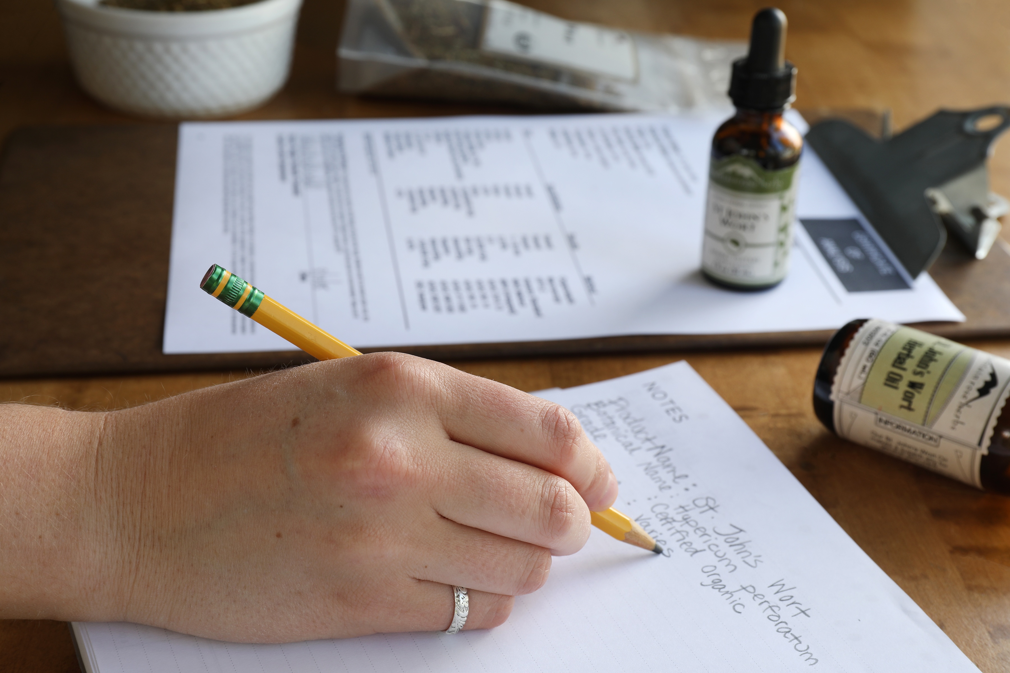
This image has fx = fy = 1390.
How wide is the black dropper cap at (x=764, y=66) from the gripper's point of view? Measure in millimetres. 20
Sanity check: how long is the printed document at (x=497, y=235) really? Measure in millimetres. 293
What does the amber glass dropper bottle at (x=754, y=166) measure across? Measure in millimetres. 29
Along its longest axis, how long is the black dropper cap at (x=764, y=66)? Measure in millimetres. 33
